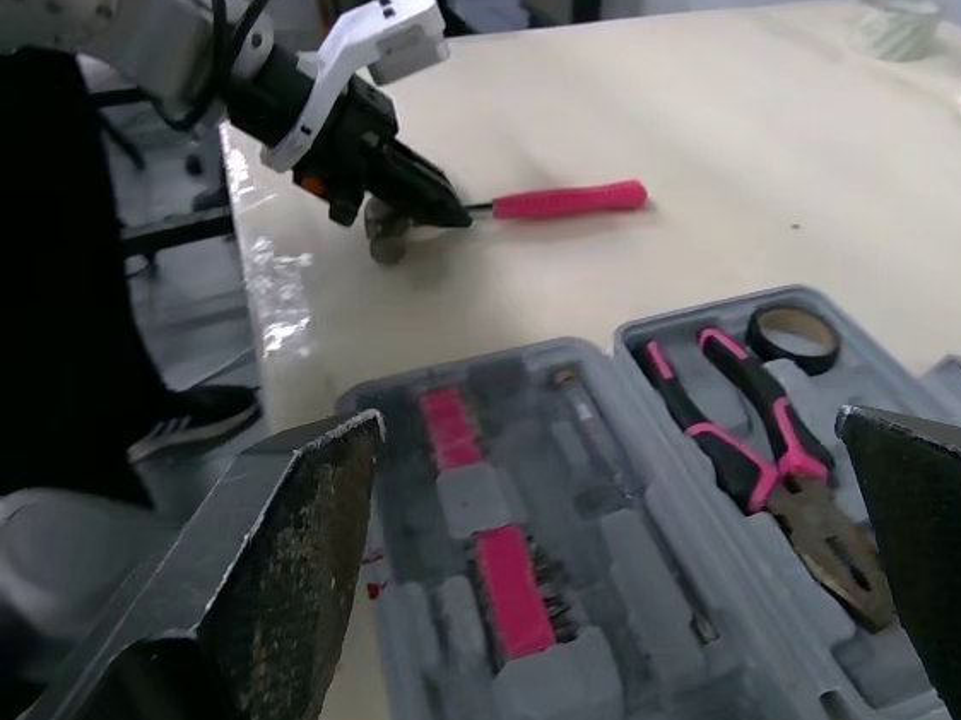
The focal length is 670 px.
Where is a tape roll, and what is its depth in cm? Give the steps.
Position in the image: (898, 23)
Edge pixels: (861, 17), (934, 37)
Size in the image = √((934 − 861)² + (37 − 17)²) = 76 px
Physical size ≈ 7.2 cm
Depth = focal length × physical size ÷ size in the image = 670 × 7.2 ÷ 76 = 63.5 cm
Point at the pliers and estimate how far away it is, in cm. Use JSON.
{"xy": [789, 484], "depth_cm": 26.2}
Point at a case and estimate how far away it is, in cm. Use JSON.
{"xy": [689, 676], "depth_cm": 21.3}
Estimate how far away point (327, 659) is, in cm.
7.8
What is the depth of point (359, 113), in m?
0.358
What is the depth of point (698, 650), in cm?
21.9
